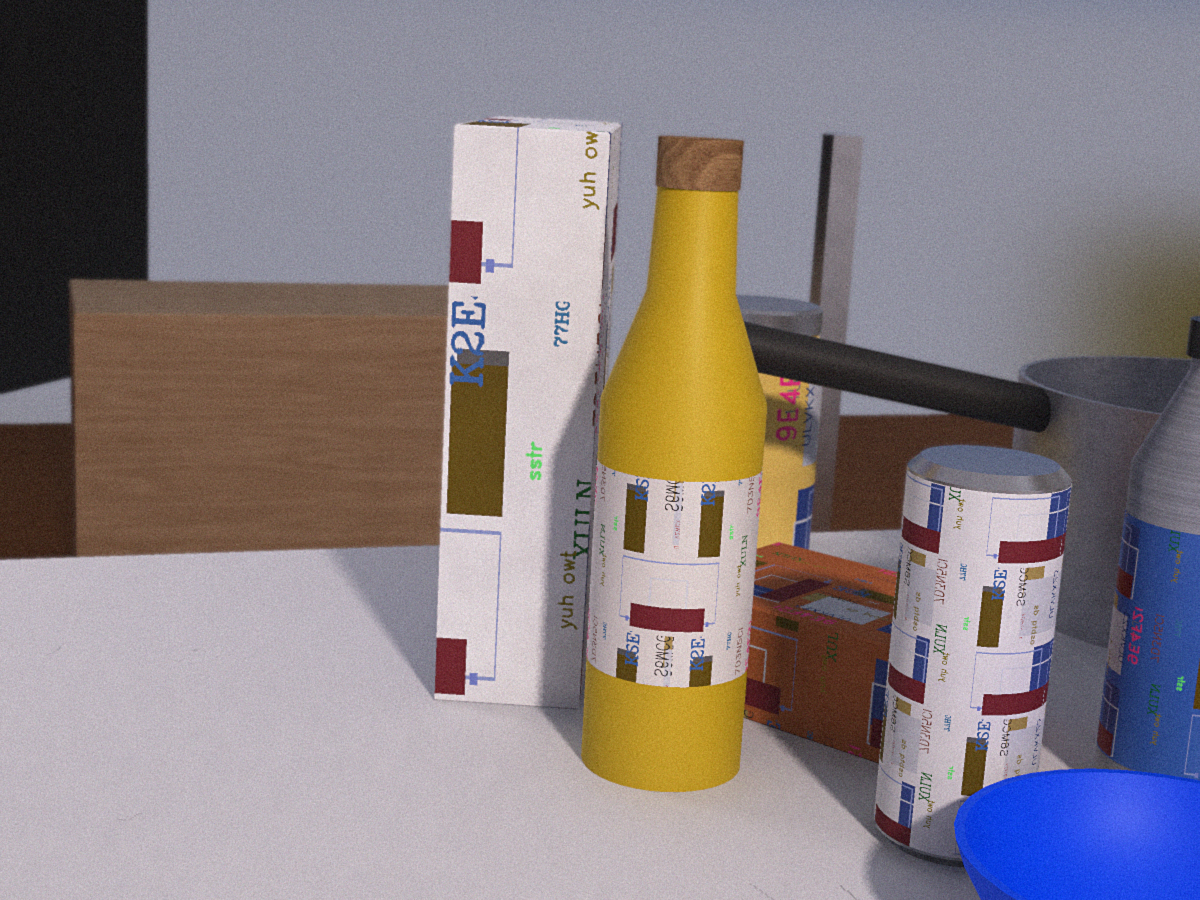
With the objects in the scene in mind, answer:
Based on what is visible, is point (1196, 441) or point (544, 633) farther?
point (544, 633)

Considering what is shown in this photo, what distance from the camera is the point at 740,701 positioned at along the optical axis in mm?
624

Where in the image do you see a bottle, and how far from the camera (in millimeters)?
[677,498], 590 millimeters

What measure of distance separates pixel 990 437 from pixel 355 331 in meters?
2.840

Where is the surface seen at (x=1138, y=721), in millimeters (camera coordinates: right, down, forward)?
(194, 98, 614)

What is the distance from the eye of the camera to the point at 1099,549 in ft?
2.619

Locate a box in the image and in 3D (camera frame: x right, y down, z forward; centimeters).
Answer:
[524, 405], at (-2.9, -1.7, 66.2)

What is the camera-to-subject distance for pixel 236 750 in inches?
24.75

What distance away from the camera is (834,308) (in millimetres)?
2631

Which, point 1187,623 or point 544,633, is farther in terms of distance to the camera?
point 544,633

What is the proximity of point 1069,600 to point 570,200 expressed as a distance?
1.102 ft

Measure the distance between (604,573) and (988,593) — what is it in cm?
14.0

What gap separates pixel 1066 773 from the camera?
551 millimetres

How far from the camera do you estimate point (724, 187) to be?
584mm

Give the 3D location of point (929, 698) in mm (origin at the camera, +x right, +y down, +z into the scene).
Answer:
(108, 81, 555)

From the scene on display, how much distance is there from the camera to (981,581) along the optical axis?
54.1 cm

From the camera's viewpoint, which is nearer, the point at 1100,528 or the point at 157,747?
the point at 157,747

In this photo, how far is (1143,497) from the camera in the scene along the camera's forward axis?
0.606 meters

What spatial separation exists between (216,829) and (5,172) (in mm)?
5058
